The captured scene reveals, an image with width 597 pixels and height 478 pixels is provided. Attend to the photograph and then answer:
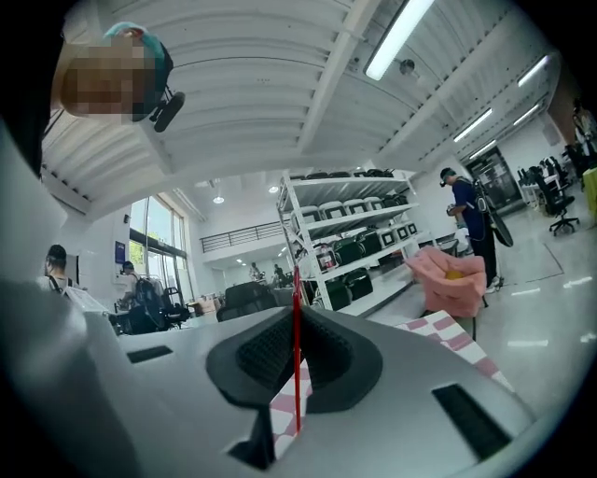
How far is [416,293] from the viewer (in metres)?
1.73

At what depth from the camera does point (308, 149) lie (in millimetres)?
2045

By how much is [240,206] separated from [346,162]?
604.6 centimetres

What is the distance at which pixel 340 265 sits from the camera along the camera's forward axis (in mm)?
1265

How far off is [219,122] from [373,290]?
102.58 inches

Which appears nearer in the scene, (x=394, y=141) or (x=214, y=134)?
(x=214, y=134)

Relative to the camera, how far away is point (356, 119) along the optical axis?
1.68 metres

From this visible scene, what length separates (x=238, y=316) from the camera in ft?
3.27

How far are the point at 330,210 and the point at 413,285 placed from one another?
2192 millimetres

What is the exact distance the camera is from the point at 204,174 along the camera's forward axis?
1667 mm

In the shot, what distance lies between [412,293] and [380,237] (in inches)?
50.74

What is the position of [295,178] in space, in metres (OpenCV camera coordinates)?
(-0.021, -0.613, 1.405)

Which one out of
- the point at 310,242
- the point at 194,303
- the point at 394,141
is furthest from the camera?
the point at 194,303

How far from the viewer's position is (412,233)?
169.1cm

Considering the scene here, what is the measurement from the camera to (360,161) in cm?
245.9

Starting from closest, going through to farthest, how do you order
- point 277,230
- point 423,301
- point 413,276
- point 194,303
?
point 413,276, point 423,301, point 194,303, point 277,230

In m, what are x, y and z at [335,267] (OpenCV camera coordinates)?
(0.331, 0.260, 1.188)

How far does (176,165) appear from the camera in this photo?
1507mm

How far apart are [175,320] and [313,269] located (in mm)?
3482

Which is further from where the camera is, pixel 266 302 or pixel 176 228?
pixel 176 228

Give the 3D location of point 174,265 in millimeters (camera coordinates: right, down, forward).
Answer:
(-4619, 1057, 4295)

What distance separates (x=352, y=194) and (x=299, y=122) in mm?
1237

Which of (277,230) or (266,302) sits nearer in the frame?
(266,302)
